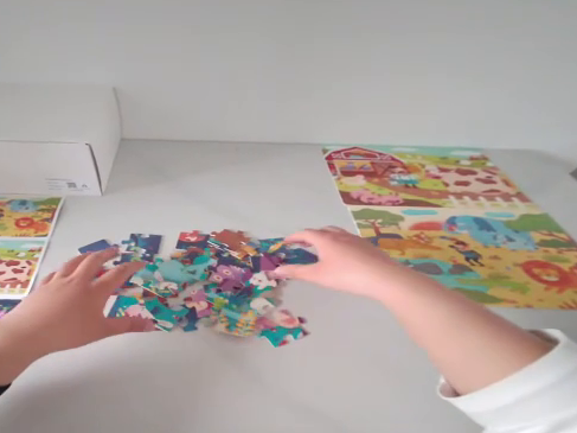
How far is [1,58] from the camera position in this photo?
62.9cm

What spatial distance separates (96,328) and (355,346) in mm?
286

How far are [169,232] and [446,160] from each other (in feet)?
1.935

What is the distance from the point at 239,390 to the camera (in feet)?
1.226

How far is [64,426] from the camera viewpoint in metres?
0.298

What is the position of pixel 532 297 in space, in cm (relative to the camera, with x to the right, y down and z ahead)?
(30.6, 14.5, 57.9)

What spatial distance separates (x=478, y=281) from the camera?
1.901ft

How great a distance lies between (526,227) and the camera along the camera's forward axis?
0.717 meters

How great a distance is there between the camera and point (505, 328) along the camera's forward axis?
36.5cm

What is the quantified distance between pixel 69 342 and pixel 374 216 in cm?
51.3

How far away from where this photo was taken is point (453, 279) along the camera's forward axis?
574 millimetres

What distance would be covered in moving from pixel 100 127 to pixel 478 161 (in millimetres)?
721

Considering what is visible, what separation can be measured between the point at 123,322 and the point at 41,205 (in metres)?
0.326

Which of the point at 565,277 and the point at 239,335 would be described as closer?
the point at 239,335

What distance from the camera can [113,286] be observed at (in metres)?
0.348

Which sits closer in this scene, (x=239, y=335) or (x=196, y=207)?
(x=239, y=335)

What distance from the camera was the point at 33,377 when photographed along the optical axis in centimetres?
30.9

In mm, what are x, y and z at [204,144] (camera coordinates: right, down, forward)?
(-167, -190, 753)

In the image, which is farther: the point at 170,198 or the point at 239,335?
the point at 170,198

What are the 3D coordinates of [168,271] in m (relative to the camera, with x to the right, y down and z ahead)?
(-0.151, 0.091, 0.454)

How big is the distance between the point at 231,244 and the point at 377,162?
407 millimetres
